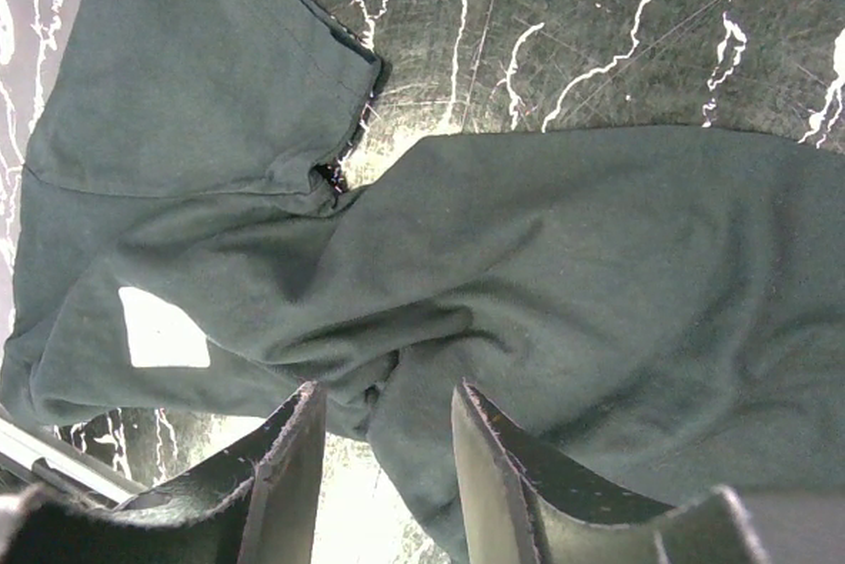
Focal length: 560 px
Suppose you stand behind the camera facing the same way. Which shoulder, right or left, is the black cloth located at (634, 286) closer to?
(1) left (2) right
(2) right
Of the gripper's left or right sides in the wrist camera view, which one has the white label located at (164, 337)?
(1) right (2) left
(2) left
